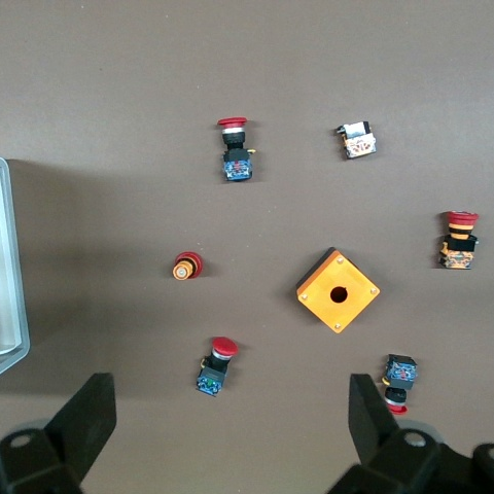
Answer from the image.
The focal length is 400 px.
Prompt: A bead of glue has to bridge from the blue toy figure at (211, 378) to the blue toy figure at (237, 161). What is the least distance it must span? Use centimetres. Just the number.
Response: 22.3

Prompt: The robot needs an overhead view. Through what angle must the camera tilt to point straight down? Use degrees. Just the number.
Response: 11

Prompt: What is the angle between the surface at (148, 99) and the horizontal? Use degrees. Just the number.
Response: 0

